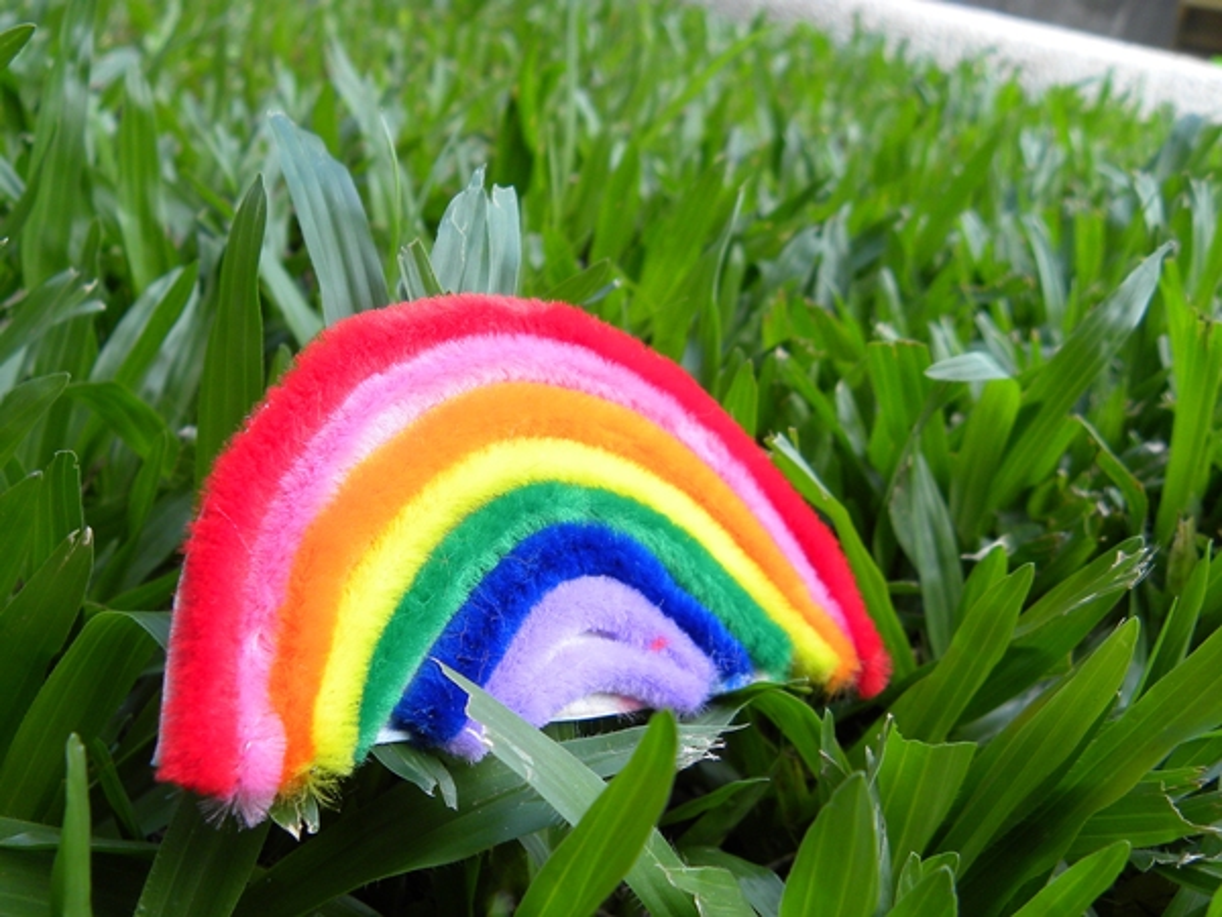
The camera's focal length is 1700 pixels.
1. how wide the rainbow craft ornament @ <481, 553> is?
It's about 7.9 cm across.
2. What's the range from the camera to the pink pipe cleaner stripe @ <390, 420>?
The camera is 20.9 cm from the pink pipe cleaner stripe @ <390, 420>.
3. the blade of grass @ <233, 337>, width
roughly 0.7 cm
